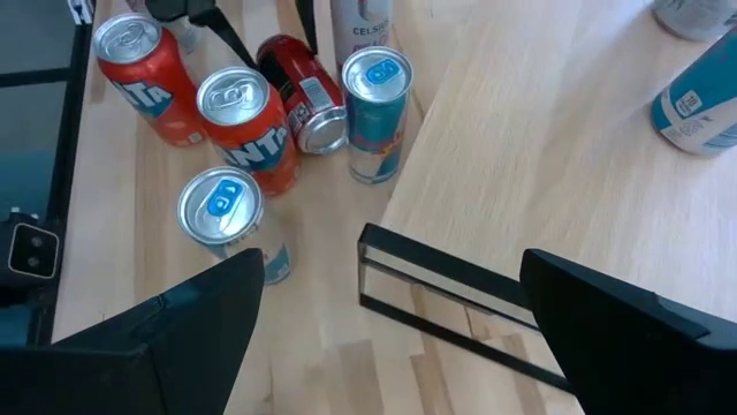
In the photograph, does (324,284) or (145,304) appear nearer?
(145,304)

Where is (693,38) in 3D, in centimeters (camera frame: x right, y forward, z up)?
(23.5, 26.6, 11.9)

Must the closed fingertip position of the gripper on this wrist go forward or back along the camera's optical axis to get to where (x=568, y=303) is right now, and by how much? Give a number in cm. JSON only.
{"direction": "back", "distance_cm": 2.3}

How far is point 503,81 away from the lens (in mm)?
255

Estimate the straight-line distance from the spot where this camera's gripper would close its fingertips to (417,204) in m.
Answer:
0.113

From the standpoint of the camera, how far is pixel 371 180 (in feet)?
1.231

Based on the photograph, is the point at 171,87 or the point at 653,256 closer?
the point at 653,256

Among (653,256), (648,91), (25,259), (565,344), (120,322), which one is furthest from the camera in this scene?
(25,259)

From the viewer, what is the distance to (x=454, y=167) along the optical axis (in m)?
0.229

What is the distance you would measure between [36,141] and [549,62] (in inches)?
69.91

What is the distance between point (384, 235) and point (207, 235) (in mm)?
115

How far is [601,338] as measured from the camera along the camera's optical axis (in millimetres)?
76

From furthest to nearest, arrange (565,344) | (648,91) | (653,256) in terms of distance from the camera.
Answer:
(648,91)
(653,256)
(565,344)

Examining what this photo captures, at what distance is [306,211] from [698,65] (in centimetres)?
30.9

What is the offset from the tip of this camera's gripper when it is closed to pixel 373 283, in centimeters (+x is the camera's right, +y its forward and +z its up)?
(-0.4, 23.7, -5.4)

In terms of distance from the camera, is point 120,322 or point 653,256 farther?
point 653,256

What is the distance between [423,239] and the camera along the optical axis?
21.0cm

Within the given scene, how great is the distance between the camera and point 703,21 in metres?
0.255

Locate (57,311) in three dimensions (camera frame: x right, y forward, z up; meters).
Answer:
(-0.278, 0.333, -0.097)

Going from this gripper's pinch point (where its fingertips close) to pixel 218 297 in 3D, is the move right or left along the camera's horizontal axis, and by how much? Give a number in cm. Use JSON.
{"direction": "left", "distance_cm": 4.2}

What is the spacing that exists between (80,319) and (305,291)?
0.663 feet

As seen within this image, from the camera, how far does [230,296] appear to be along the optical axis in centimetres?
8.4

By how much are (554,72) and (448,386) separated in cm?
25.8

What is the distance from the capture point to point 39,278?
0.320 metres

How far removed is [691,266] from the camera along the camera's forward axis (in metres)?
0.205

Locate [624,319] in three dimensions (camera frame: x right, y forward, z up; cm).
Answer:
(4.9, 7.1, -2.2)

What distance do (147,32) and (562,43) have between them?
32.4 centimetres
